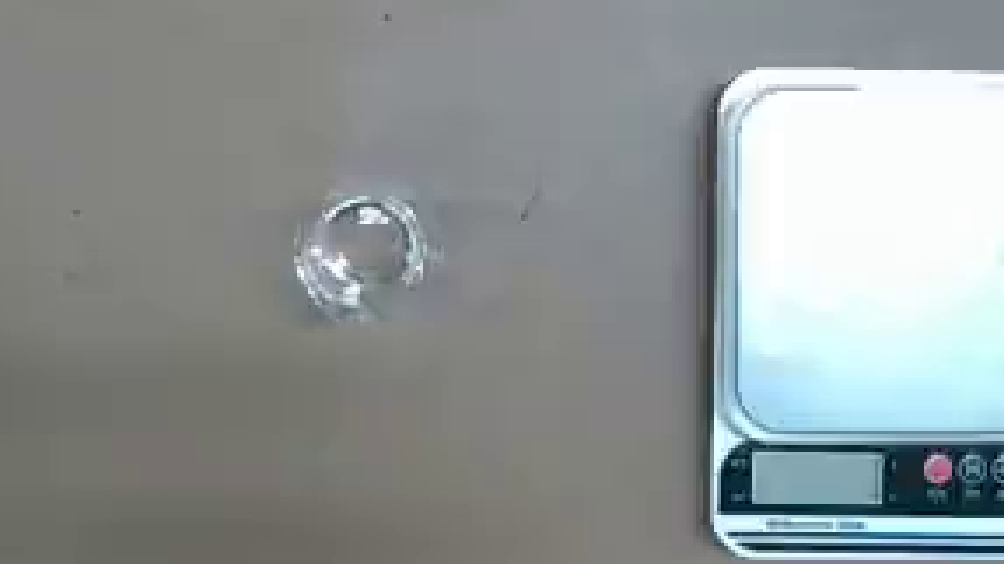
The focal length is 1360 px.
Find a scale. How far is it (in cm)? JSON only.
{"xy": [897, 218], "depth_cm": 54.6}
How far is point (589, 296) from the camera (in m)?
0.575
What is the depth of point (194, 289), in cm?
57.3
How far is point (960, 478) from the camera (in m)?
0.555
